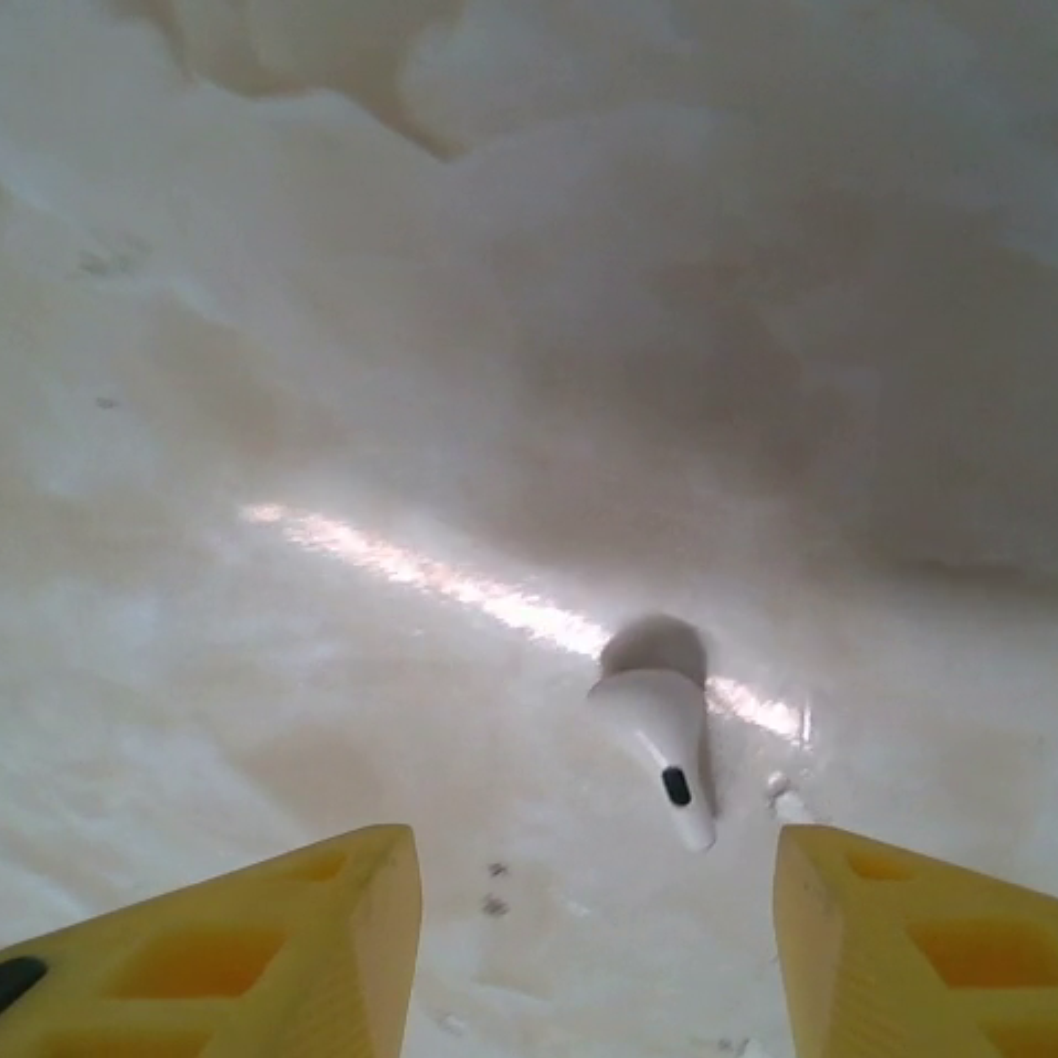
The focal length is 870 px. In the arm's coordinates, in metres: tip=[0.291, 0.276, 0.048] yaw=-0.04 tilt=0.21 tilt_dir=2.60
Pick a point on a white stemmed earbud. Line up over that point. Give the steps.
White stemmed earbud: pixel (652, 707)
Going straight down, the gripper lands at: (640, 704)
Gap right in the image ≈ 0.002 m
Gap up in the image ≈ 0.000 m
Image right, in the arm's axes = (cos(yaw), sin(yaw)) = (cos(-0.04), sin(-0.04)) = (0.999, -0.040)
Image up, in the arm's axes = (-sin(yaw), cos(yaw)) = (0.040, 0.999)
Move = gap right × image right + gap up × image up = 0.002 × (0.999, -0.040) + 0.000 × (0.040, 0.999) = (0.002, 0.000) m
New position = tip + move = (0.291, 0.276) + (0.002, 0.000) = (0.293, 0.276) m
Distance to move = √(0.002² + 0.000²) = 0.002 m
Lined up before moving (within 0.02 m)? 0.002 < 0.02, so yes
